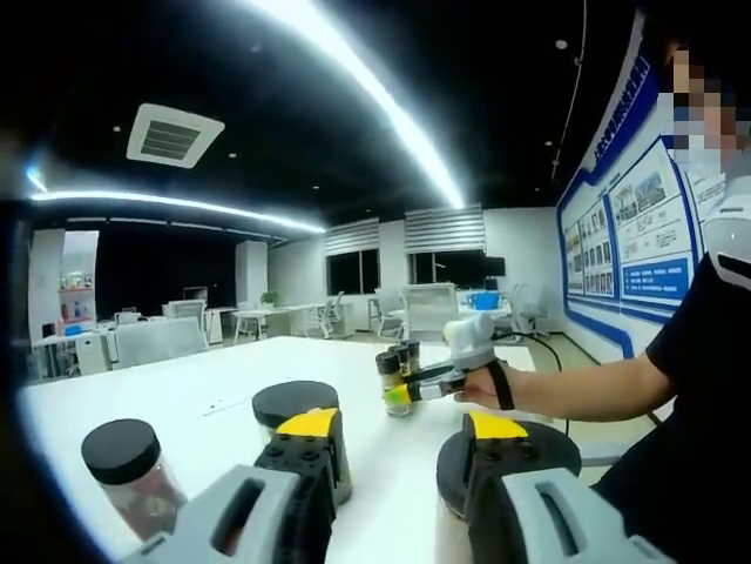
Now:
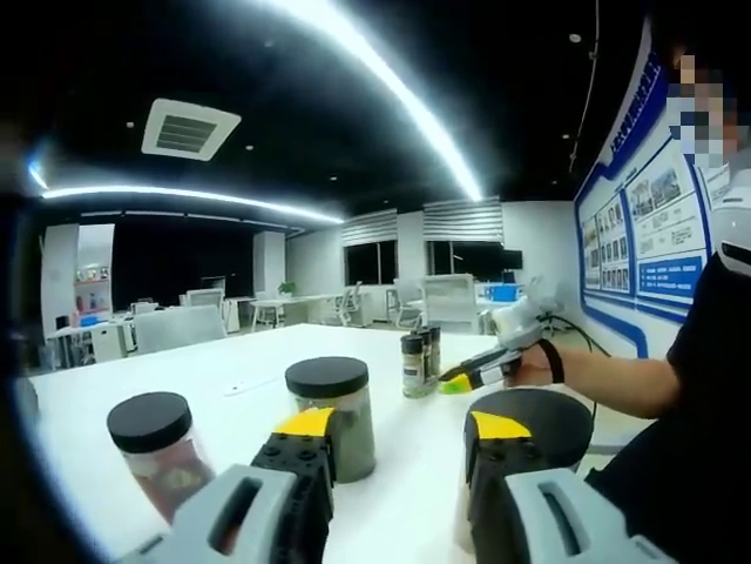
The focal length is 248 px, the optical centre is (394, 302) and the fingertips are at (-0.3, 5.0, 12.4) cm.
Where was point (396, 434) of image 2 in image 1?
[373, 457]
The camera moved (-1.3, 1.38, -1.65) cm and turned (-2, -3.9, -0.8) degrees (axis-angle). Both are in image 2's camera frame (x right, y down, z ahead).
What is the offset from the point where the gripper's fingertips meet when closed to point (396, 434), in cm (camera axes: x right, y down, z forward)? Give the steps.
Same point in image 1: (373, 457)
Lens distortion: too large to triangulate
Depth ~ 30.6 cm
Right of the camera ~ 0.3 cm
Down from the camera ~ 18.1 cm
Offset = (right, down, depth) - fingertips = (0.3, 18.1, 30.6) - (-0.3, 5.0, 12.4) = (0.6, 13.1, 18.2) cm
Between the fingers? no
